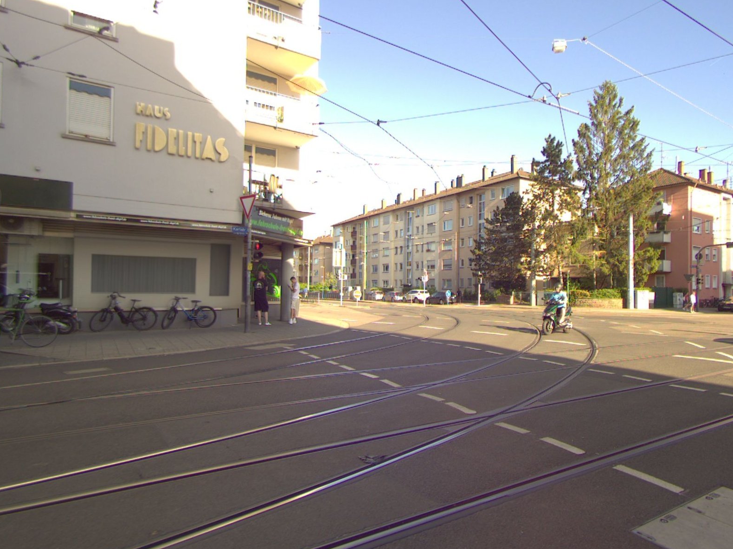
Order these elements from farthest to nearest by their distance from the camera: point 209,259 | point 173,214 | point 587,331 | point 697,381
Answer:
point 209,259 → point 587,331 → point 173,214 → point 697,381

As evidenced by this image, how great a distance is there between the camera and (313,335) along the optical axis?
12635 millimetres

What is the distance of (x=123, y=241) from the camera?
1428cm

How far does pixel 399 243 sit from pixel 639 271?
42696 mm

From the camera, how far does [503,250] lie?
176 ft

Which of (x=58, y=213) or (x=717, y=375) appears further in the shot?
(x=58, y=213)

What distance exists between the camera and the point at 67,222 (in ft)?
42.9

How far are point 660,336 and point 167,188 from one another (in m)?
14.8

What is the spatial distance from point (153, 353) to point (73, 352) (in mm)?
1528

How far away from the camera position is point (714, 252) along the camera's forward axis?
4787 centimetres

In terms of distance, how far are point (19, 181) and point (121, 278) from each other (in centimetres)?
364

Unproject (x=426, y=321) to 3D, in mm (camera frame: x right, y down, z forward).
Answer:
(2317, 1729, 17492)

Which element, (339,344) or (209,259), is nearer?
(339,344)

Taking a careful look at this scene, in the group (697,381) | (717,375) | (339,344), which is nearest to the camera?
(697,381)

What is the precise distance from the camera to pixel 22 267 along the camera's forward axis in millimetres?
13120

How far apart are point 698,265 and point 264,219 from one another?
48.5 meters

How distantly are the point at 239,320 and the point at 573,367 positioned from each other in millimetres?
11495

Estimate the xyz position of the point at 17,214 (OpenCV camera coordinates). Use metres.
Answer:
(-9.05, -1.51, 12.13)

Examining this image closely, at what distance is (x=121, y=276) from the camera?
1419cm

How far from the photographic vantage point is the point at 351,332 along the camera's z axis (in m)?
13.2

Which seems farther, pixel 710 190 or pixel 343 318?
pixel 710 190

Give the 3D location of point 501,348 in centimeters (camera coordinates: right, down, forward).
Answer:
(300, 158, 1010)

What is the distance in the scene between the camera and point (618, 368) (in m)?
7.73
